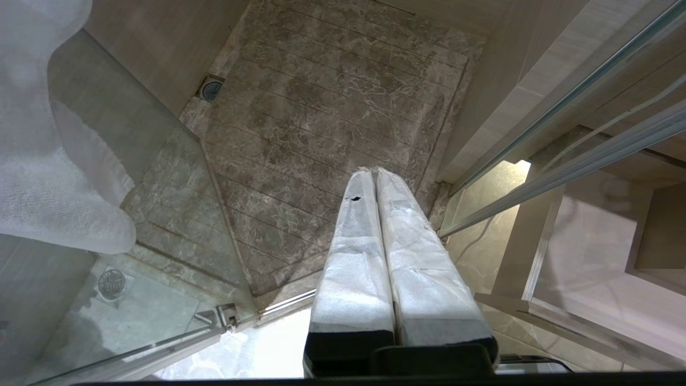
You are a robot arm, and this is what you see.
Prompt: Is the point at (586, 238) located more distant from the camera compared to the round drain located at (210, 88)? True or false?
Response: false

Prompt: Camera-to-brown marble shower floor located at (332, 107) range in centimeters? Round it. Reply in plain English.
Response: It's 112 cm away.

Prompt: How far is the point at (508, 109) from the brown marble shower floor located at (332, 107) in centimeters? Round it. Reply in plain English.
Response: Straight line: 62 cm.

Prompt: What's the 3D distance the point at (57, 203) to the round drain located at (210, 88) in centimeters? Round it. Reply in plain English.
Response: Roughly 99 cm.

Prompt: Which lies at a shorter distance from the camera: the point at (508, 109) or the point at (233, 29)? Reply in plain English.
Response: The point at (508, 109), it seems.

